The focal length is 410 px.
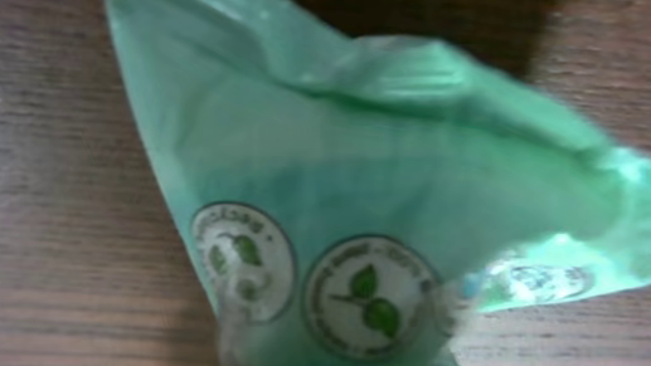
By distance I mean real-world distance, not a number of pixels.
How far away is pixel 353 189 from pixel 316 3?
2.8cm

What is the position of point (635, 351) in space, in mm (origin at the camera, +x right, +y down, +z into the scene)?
(93, 51, 122)

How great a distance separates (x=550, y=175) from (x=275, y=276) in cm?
5.2

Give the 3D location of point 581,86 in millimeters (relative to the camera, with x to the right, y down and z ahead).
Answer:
(45, -17, 73)

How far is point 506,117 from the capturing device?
0.07 metres

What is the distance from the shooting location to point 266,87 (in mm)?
64

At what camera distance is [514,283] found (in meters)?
0.09

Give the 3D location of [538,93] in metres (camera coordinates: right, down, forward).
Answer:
(0.037, -0.016, 0.072)

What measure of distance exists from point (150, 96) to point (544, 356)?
5.00 inches

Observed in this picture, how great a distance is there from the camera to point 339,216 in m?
0.06

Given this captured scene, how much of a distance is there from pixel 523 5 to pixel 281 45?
38 mm

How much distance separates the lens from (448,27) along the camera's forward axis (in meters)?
0.07

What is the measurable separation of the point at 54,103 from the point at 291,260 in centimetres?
4.9

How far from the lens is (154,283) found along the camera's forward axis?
0.311 feet

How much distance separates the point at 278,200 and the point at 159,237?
38 mm

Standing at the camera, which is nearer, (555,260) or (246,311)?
(246,311)

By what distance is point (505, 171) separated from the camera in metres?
0.07

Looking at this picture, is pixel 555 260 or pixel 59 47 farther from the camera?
pixel 555 260

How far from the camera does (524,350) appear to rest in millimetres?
118

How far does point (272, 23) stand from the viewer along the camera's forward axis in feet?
0.20
